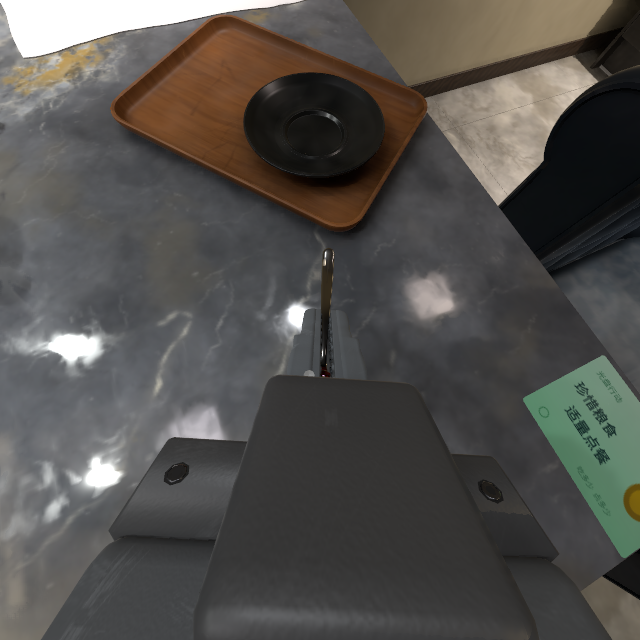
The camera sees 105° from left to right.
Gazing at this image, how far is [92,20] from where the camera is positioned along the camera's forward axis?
1.131ft

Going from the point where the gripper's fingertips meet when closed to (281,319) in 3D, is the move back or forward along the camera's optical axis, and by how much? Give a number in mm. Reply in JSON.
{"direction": "forward", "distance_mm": 65}

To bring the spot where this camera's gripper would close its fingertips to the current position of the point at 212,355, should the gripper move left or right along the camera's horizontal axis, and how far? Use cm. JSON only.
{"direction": "left", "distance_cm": 10.1}

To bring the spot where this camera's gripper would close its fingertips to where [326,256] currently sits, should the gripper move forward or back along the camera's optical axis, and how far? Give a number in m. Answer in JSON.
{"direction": "forward", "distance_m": 0.020}

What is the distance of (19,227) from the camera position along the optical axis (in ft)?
0.822

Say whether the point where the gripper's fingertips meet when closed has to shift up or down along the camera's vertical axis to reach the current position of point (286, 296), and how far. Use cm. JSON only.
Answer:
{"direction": "up", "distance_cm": 2.3}

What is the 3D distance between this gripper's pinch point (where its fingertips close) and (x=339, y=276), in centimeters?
9.3

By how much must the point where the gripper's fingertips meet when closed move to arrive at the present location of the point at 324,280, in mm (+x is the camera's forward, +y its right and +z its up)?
(13, 0, 30)

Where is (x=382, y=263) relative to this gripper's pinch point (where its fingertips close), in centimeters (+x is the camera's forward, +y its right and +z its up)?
(8.7, 6.1, 5.9)

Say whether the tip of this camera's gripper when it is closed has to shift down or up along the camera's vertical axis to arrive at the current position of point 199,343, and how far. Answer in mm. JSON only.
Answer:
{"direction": "down", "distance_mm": 21}

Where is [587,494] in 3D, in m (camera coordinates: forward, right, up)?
(0.202, 0.220, -0.144)

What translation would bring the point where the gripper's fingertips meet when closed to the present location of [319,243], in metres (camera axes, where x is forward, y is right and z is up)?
(0.090, -0.004, 0.081)

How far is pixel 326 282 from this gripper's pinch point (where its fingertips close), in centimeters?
3.1

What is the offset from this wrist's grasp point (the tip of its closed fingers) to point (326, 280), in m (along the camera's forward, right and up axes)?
(0.013, 0.001, 0.030)

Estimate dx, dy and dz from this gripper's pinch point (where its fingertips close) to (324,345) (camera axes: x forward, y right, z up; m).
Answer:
(-0.010, -0.001, -0.016)

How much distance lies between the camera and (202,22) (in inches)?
13.94

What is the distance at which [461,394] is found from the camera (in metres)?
0.221

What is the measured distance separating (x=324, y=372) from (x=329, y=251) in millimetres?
92
